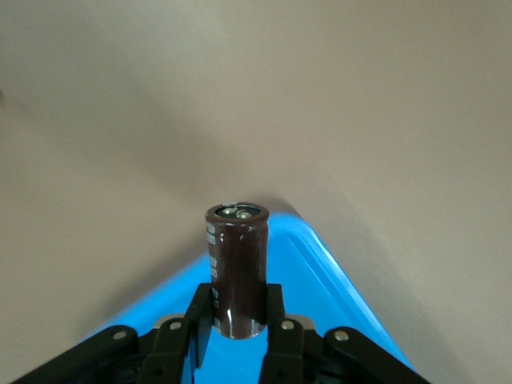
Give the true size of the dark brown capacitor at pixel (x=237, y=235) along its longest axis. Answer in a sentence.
It measures roughly 6.5 cm.

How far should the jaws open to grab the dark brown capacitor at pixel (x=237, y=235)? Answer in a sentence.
I'd put it at 2.6 cm.

